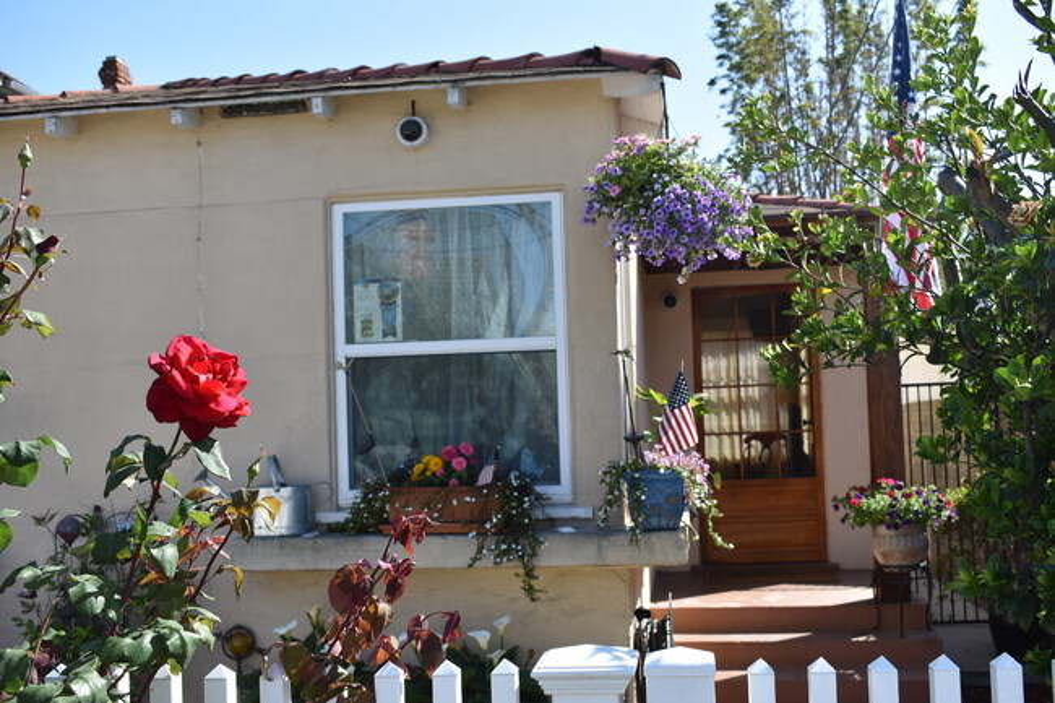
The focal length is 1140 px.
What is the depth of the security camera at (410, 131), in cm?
602.0
